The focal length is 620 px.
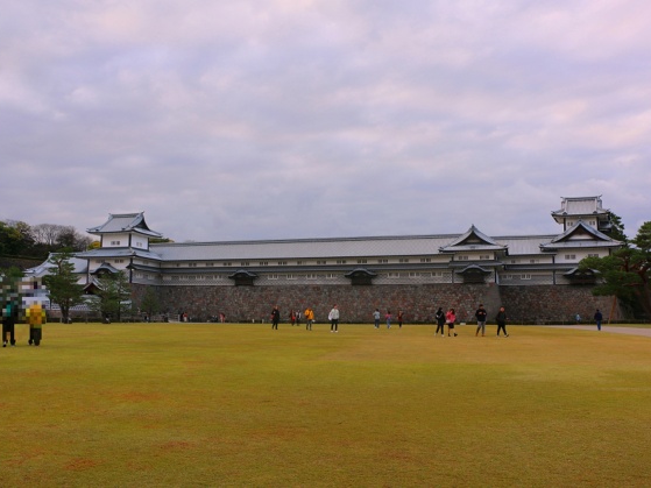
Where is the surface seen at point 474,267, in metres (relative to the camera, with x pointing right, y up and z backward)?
(14.50, -2.28, -60.74)

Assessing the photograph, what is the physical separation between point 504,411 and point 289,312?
57053 mm

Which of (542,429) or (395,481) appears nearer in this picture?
(395,481)

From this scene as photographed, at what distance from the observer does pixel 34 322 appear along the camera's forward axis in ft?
71.5

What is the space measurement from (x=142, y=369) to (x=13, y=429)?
686 cm

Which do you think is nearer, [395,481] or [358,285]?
[395,481]

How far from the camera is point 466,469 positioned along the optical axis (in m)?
6.52

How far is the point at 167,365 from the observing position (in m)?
16.1

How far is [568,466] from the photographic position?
666 cm

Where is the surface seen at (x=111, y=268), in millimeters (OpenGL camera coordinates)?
(-22667, -2596, -65539)

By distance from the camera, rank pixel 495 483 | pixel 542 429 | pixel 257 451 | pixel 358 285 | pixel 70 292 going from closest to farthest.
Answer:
pixel 495 483 → pixel 257 451 → pixel 542 429 → pixel 70 292 → pixel 358 285

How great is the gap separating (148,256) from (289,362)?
183 feet

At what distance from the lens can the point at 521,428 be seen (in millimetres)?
8517

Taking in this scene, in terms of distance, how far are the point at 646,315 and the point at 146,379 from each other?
64021 mm

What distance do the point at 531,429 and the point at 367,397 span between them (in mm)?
3337

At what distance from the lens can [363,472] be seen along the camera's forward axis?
21.1 ft

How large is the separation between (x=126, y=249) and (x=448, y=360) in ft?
184

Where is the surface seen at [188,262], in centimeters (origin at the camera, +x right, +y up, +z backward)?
(-1591, -217, -7181)

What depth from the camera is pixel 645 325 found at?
2005 inches

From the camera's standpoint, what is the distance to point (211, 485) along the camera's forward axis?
19.5 ft

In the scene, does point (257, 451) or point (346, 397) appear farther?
point (346, 397)

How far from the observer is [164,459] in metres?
6.78

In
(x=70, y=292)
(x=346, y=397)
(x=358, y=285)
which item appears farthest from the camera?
(x=358, y=285)
